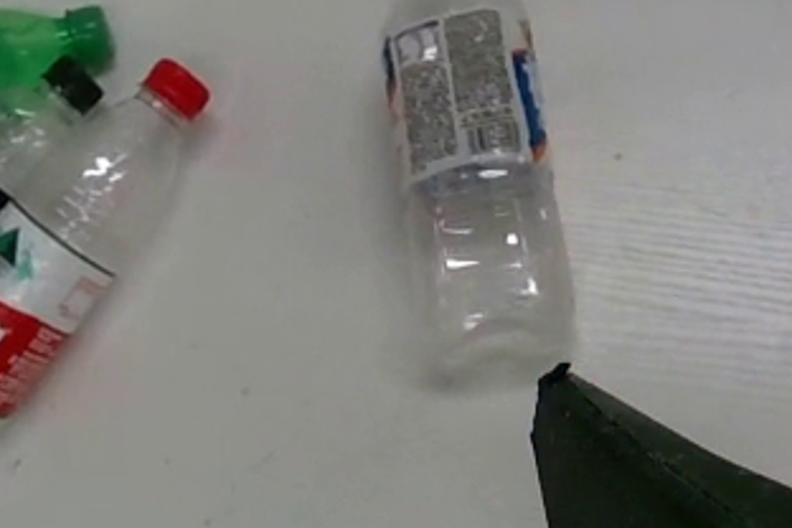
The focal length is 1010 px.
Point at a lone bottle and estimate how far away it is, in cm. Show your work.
Pixel: (470, 161)
Edge pixels: (398, 166), (546, 145)
Size in pixels = √((546 − 398)² + (166 − 145)²) = 149 px
Physical size ≈ 6.1 cm
Depth = focal length × physical size / size in pixels = 1010 × 6.1 / 149 = 41.3 cm
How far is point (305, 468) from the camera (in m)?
0.461
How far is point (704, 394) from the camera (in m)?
0.417
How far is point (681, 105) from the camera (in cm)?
45.0
